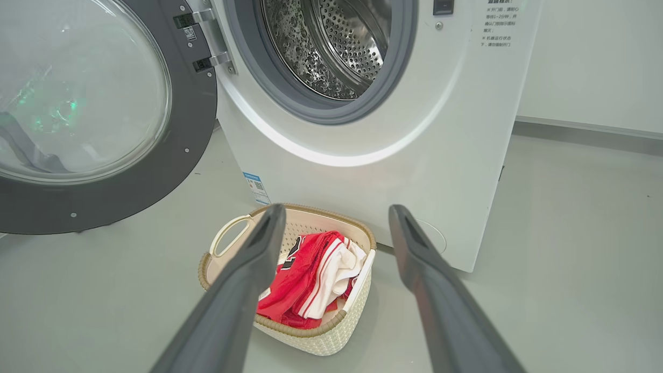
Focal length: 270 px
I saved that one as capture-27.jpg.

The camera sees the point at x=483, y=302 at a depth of 19.4 inches.
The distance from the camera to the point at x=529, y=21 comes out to 10.9 inches.
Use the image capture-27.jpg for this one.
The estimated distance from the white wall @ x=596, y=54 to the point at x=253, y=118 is 36.2 inches.
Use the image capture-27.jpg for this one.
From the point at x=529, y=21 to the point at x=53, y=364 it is 39.6 inches.
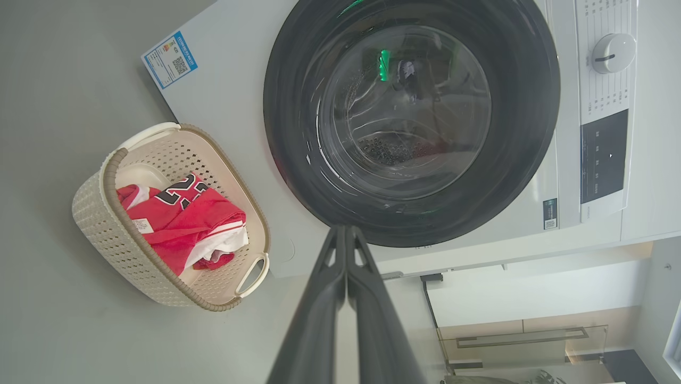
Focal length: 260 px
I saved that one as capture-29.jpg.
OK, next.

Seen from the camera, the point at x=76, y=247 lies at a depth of 14.1 inches.
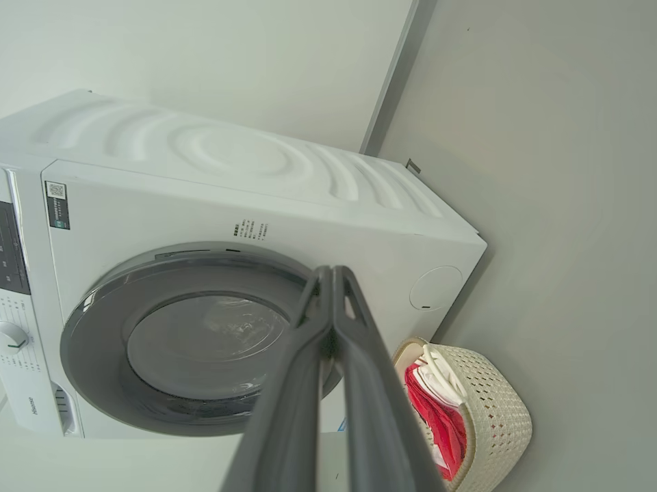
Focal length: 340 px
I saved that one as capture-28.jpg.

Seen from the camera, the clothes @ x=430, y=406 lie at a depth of 20.8 inches.
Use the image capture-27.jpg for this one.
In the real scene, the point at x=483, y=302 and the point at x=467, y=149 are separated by 12.4 inches, point to point.
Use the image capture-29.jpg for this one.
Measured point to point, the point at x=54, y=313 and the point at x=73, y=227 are 4.6 inches apart.
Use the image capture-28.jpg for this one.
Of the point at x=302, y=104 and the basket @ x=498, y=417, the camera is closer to the basket @ x=498, y=417.
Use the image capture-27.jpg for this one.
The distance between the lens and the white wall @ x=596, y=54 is 28.1 inches.
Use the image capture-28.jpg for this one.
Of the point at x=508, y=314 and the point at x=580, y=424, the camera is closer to the point at x=580, y=424.
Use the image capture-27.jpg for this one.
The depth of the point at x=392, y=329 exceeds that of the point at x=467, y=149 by 3.8 inches.
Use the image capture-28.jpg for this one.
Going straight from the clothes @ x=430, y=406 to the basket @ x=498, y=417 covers 4.2 inches.
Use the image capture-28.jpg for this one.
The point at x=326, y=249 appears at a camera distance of 20.6 inches.
